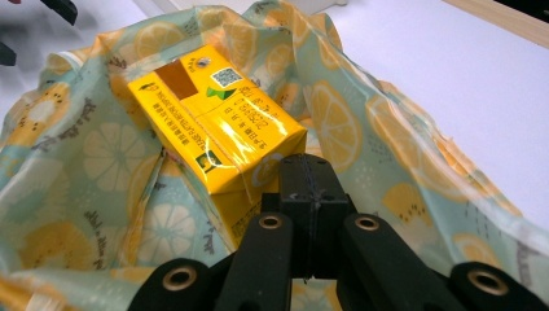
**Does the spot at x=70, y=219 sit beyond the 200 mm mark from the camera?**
No.

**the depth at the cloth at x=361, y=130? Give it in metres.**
Roughly 0.130 m from the viewpoint.

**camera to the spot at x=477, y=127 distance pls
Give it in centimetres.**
About 23.0 cm from the camera.

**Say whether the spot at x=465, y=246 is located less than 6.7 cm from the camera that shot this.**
No.

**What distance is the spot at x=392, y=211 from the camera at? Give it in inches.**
It's roughly 4.9 in from the lens.

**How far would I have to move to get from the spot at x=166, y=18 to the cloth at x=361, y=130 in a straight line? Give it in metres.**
Around 0.146 m, point to point.

